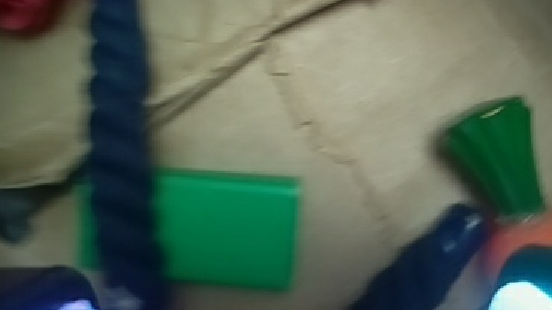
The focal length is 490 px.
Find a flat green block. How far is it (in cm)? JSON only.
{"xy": [224, 230], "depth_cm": 13.7}
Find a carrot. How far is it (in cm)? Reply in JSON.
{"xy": [521, 206], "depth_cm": 12.8}
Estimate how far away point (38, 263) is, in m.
0.16
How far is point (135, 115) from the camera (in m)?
0.13
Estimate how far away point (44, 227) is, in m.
0.15
